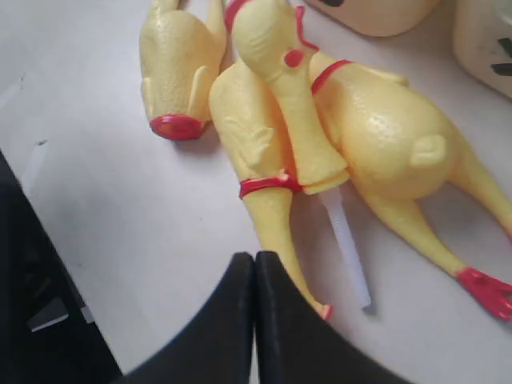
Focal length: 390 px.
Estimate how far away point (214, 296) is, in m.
0.090
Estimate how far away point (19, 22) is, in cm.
56.0
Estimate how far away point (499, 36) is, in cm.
26.9
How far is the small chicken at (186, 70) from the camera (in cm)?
40.0
